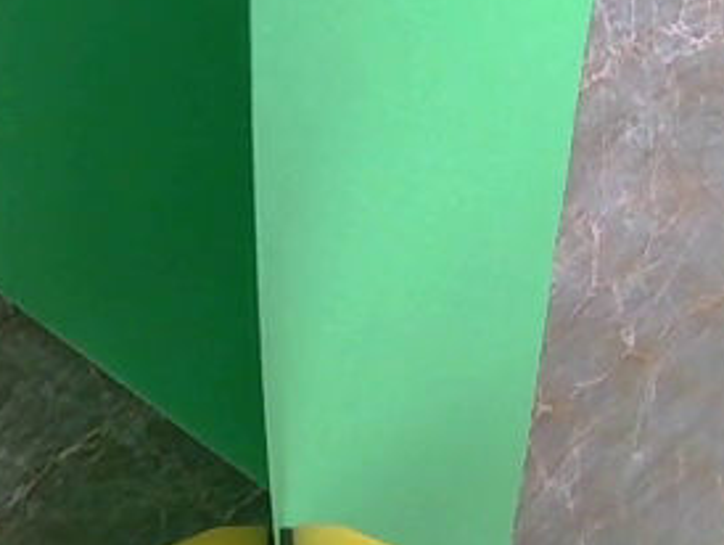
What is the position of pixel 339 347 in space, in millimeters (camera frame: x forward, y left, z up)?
(86, 2, -6)

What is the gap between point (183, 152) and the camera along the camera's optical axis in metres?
0.071

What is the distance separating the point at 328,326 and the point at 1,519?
4.8 centimetres

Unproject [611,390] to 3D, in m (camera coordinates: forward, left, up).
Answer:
(0.197, -0.045, -0.021)

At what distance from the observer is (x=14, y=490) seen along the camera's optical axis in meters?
0.108

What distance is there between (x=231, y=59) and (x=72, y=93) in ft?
0.048

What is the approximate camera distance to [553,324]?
0.572 ft

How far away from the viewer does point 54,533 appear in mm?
114

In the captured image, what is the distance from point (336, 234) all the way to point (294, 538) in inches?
1.05

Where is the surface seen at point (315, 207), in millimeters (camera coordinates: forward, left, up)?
(76, 4, 5)

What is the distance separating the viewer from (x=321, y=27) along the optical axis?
7.0 centimetres

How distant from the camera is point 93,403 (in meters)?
0.111

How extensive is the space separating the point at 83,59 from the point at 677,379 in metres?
0.171

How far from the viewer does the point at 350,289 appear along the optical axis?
0.276 ft

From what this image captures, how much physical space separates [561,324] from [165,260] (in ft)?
0.365

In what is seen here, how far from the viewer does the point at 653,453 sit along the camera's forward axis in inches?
8.69

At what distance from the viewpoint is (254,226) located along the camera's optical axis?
0.235 feet
